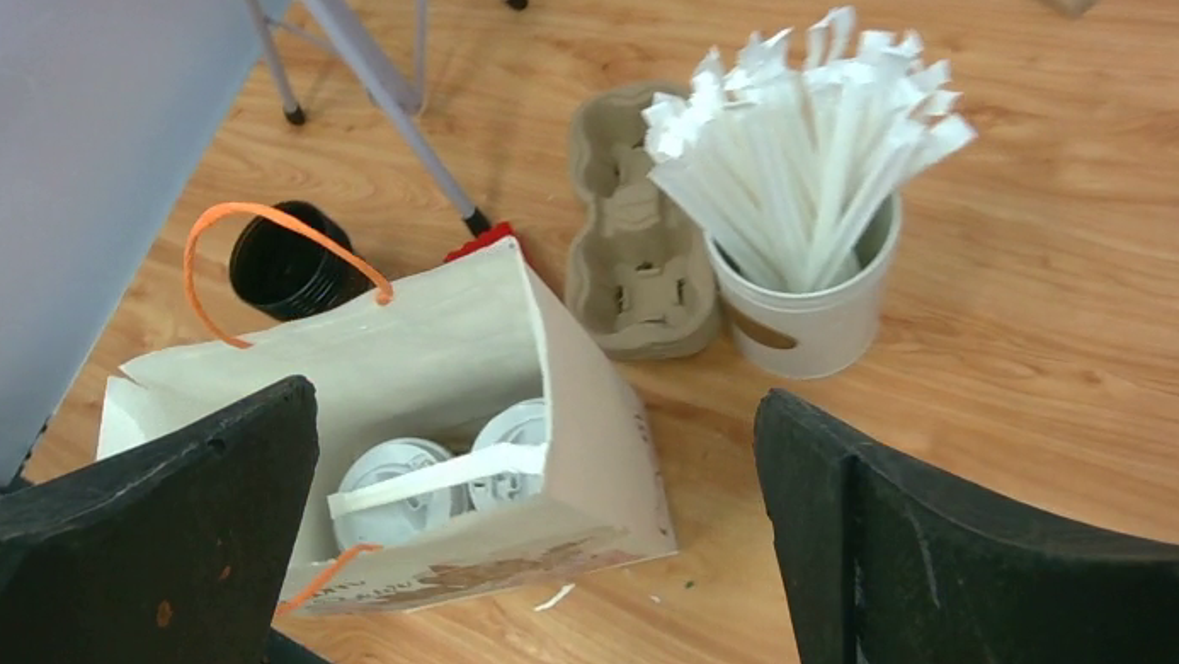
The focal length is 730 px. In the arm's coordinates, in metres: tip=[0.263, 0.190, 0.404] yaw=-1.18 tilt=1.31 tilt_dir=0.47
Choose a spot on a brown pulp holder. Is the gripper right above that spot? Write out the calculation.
Brown pulp holder: pixel (637, 274)
Spot straight below the gripper: (728, 558)
Error right in the picture ≈ -0.046 m
Error up in the picture ≈ 0.201 m
Picture right, in the arm's axes = (cos(yaw), sin(yaw)) = (cos(-1.18), sin(-1.18)) = (0.381, -0.925)
Picture up, in the arm's axes = (-sin(yaw), cos(yaw)) = (0.925, 0.381)
Move = error right × picture right + error up × picture up = -0.046 × (0.381, -0.925) + 0.201 × (0.925, 0.381) = (0.168, 0.119) m
Target = tip + move = (0.263, 0.190) + (0.168, 0.119) = (0.431, 0.309) m
Distance to move = √(0.168² + 0.119²) = 0.206 m
Lined up (within 0.02 m)? 0.206 ≥ 0.02, so no
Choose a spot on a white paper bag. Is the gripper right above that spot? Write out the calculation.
White paper bag: pixel (422, 361)
Spot straight below the gripper: (728, 558)
Error right in the picture ≈ -0.140 m
Error up in the picture ≈ 0.092 m
Picture right, in the arm's axes = (cos(yaw), sin(yaw)) = (cos(-1.18), sin(-1.18)) = (0.381, -0.925)
Picture up, in the arm's axes = (-sin(yaw), cos(yaw)) = (0.925, 0.381)
Move = error right × picture right + error up × picture up = -0.140 × (0.381, -0.925) + 0.092 × (0.925, 0.381) = (0.032, 0.165) m
Target = tip + move = (0.263, 0.190) + (0.032, 0.165) = (0.295, 0.355) m
Distance to move = √(0.032² + 0.165²) = 0.168 m
Lined up (within 0.02 m)? 0.168 ≥ 0.02, so no
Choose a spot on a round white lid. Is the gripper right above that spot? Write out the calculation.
Round white lid: pixel (387, 523)
Spot straight below the gripper: (728, 558)
Error right in the picture ≈ -0.192 m
Error up in the picture ≈ 0.015 m
Picture right, in the arm's axes = (cos(yaw), sin(yaw)) = (cos(-1.18), sin(-1.18)) = (0.381, -0.925)
Picture up, in the arm's axes = (-sin(yaw), cos(yaw)) = (0.925, 0.381)
Move = error right × picture right + error up × picture up = -0.192 × (0.381, -0.925) + 0.015 × (0.925, 0.381) = (-0.059, 0.183) m
Target = tip + move = (0.263, 0.190) + (-0.059, 0.183) = (0.204, 0.373) m
Distance to move = √((-0.059)² + 0.183²) = 0.192 m
Lined up (within 0.02 m)? 0.192 ≥ 0.02, so no
